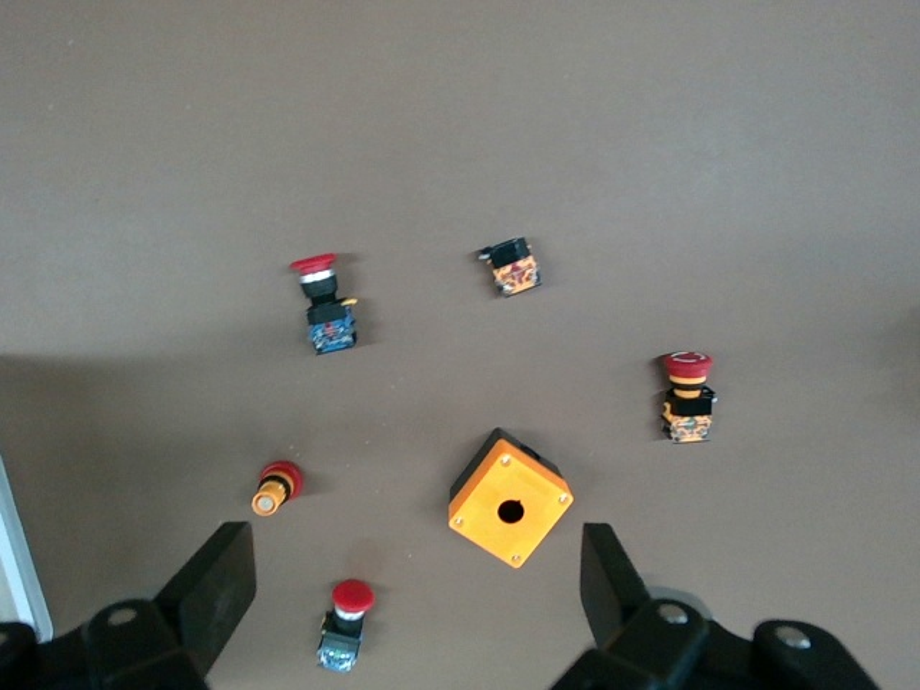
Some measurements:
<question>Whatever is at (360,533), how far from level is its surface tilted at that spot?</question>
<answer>0 deg</answer>
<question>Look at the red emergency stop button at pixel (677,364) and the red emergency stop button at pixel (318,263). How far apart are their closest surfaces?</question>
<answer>29 centimetres</answer>
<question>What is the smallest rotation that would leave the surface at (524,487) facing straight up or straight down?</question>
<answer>1 deg</answer>
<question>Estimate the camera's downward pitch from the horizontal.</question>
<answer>80 deg</answer>
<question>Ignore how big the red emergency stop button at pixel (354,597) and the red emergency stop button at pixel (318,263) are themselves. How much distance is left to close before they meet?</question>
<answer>29 centimetres</answer>
